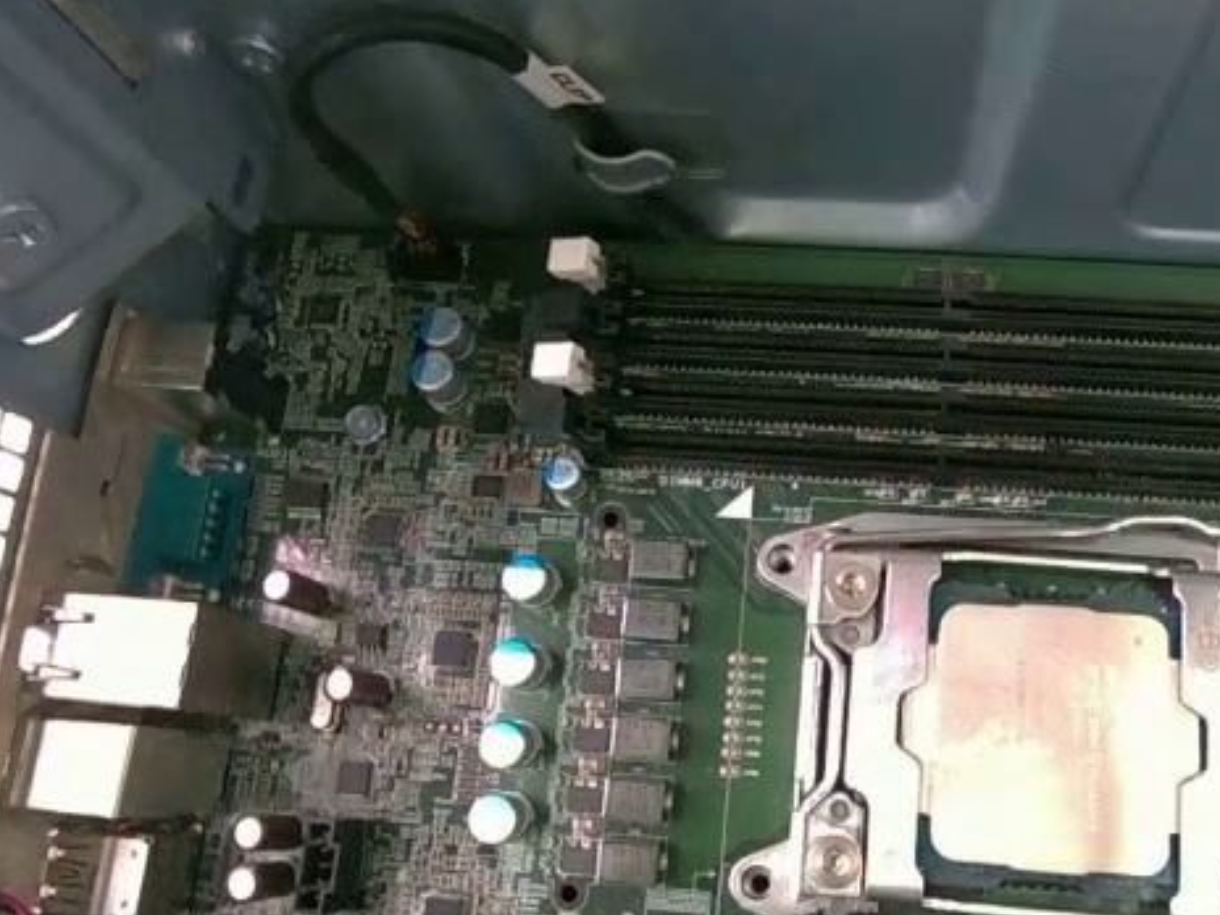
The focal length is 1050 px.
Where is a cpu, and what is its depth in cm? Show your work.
Position in the image: (1050, 721)
Edges: (903, 738), (1200, 738)
Apparent size = 1200 - 903 = 297 px
True size: about 4.9 cm
Depth = focal length * true size / apparent size = 1050 * 4.9 / 297 = 17.3 cm
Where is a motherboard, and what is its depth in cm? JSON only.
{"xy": [408, 411], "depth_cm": 19.9}
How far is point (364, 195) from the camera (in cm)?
18.0
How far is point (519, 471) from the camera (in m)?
0.195
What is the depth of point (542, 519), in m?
0.192
